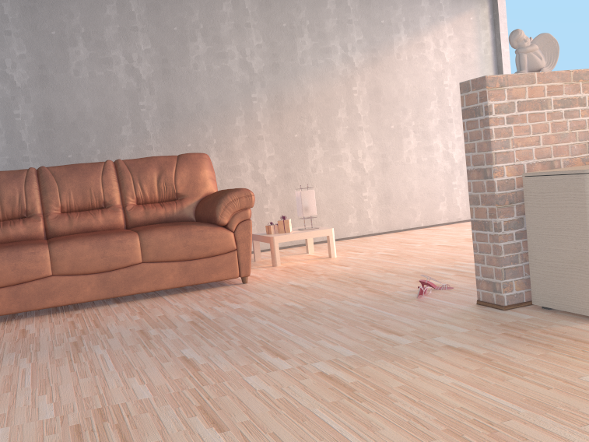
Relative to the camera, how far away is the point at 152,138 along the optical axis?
20.3ft

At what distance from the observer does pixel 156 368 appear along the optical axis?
2.77m

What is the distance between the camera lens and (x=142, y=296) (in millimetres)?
4665

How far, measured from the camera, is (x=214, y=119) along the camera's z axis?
6.38 m

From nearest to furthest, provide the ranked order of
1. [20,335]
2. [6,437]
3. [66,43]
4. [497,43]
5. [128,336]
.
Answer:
[6,437] < [128,336] < [20,335] < [66,43] < [497,43]

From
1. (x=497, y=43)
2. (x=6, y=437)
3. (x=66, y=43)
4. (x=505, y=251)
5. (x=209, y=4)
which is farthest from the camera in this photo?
(x=497, y=43)

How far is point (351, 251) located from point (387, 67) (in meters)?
2.17

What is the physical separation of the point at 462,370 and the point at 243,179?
14.4ft

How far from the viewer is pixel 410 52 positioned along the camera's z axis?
7.08 m

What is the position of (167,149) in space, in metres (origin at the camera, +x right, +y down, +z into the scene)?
(-1.15, -0.64, 6.23)

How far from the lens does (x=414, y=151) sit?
7133 mm

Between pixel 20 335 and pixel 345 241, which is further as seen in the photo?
pixel 345 241

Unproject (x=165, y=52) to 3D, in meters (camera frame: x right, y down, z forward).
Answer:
(-1.16, -1.51, 6.20)

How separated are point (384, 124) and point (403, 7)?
1.20m

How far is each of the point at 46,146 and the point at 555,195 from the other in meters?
4.39

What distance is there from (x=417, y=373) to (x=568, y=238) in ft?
3.24

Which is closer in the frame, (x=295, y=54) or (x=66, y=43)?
(x=66, y=43)

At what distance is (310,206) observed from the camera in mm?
5712

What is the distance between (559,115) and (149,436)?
234 centimetres

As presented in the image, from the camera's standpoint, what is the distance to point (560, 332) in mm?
2683

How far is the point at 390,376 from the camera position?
92.7 inches

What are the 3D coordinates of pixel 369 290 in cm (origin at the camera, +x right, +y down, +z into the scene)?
(43, 40, 399)

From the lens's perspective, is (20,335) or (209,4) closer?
(20,335)
